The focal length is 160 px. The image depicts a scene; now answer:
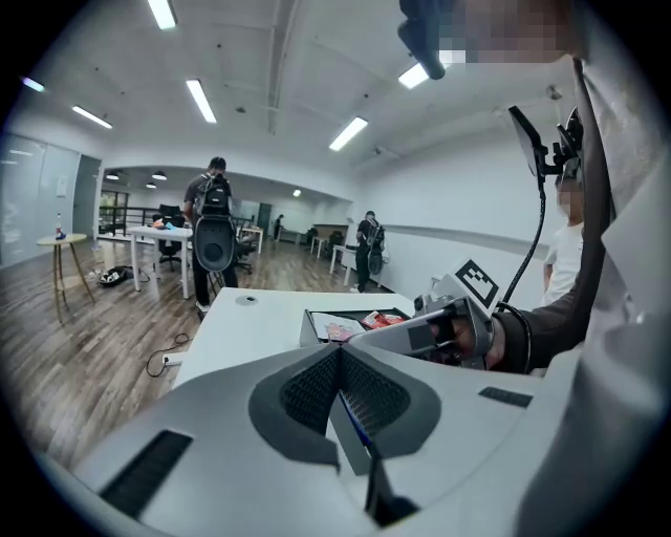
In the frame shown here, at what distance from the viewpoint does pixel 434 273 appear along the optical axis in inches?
92.70

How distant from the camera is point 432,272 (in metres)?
2.39

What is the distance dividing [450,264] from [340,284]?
2024mm

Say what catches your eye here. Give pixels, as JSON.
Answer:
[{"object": "thin blue-edged strip", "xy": [356, 424]}]

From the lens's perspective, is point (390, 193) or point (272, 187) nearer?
point (390, 193)

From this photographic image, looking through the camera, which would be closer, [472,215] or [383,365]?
[383,365]

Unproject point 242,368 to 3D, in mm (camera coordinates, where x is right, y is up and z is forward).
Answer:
(-47, -51, 64)

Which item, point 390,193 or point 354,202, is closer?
point 390,193

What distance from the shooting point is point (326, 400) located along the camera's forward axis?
0.09 metres

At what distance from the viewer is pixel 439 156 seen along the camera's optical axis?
2.15 metres

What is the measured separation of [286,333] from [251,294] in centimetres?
21.8

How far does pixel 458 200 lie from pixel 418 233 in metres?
0.89

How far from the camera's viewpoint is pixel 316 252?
18.777 feet

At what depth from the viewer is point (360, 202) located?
4391 mm

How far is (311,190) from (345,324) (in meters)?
4.34

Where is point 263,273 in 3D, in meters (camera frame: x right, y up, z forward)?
(-1.414, -0.135, 2.856)

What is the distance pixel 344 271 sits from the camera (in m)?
4.39

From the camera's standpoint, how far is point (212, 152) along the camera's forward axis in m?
2.69
